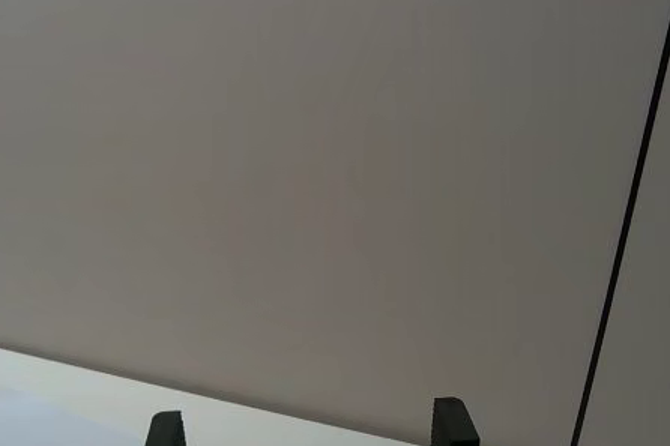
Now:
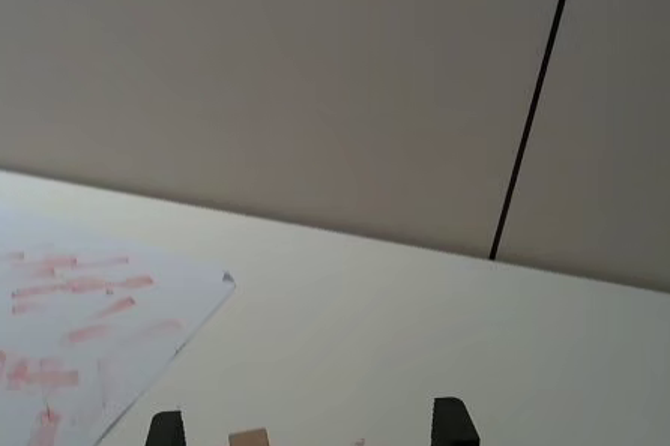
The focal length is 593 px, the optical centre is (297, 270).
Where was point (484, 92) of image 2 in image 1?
[548, 301]
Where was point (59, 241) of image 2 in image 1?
out of view
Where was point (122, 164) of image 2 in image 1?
[168, 358]
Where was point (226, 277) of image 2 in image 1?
out of view
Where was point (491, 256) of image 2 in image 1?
out of view
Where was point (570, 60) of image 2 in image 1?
[640, 272]
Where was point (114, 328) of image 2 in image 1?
out of view
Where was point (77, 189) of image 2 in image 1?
[121, 382]
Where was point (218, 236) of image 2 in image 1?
[265, 444]
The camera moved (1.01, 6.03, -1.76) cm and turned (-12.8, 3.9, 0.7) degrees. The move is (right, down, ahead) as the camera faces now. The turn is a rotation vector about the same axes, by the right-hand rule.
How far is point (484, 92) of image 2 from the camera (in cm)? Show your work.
Match in image 1: (548, 301)
Lens distortion: small
Corrected for the turn = (548, 301) rotated by (12.8, -3.9, -0.7) degrees = (504, 166)
Shift in y = 166 − 92 = 74 px
Pixels from centre = 166 − 270 = -104 px
Depth = (focal length × move down − pixels from centre × move ahead) ÷ shift = (593 × 6.03 − (-104) × (-1.76)) ÷ 74 = (3575.79 − 183.04) ÷ 74 = 3392.75 ÷ 74 = 45.8 cm
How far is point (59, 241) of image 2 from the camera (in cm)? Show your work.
Match in image 1: out of view, so can't triangulate
Depth by eye ≈ 47.8 cm
